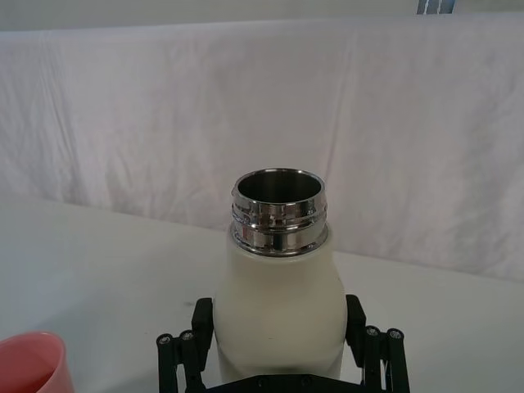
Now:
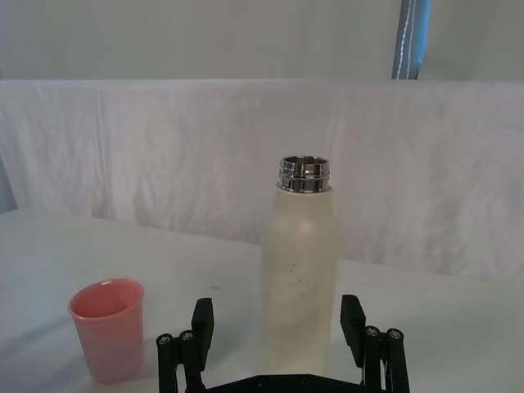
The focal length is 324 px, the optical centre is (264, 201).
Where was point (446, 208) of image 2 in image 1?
[486, 189]
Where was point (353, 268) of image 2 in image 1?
[364, 268]
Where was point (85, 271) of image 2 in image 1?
[35, 280]
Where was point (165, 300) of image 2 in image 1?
[126, 324]
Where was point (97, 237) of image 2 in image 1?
[58, 229]
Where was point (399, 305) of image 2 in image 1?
[425, 327]
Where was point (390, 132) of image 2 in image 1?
[417, 90]
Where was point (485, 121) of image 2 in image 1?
out of view
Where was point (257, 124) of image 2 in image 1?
[242, 83]
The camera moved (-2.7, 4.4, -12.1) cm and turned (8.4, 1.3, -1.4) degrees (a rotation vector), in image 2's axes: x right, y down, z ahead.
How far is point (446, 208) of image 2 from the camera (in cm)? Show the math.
Match in image 1: (486, 189)
Lens distortion: small
With the camera's turn undone = (486, 189) rotated by (-8.4, -1.3, 1.4) degrees = (476, 242)
Disparity in y = 242 - 208 = 34 px
Pixels from centre = 242 - 201 = 41 px
Depth = (focal length * move down - pixels from centre * move ahead) / disparity = (324 * 4.4 - 41 * (-12.1)) / 34 = (1425.6 - (-496.1)) / 34 = 1921.7 / 34 = 56.5 cm
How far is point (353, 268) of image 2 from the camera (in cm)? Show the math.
Match in image 1: (364, 268)
Lens distortion: small
With the camera's turn undone = (364, 268) rotated by (-8.4, -1.3, 1.4) degrees = (358, 321)
Disparity in y = 321 - 268 = 53 px
Pixels from centre = 321 - 201 = 120 px
Depth = (focal length * move down - pixels from centre * move ahead) / disparity = (324 * 4.4 - 120 * (-12.1)) / 53 = (1425.6 - (-1452)) / 53 = 2877.6 / 53 = 54.3 cm
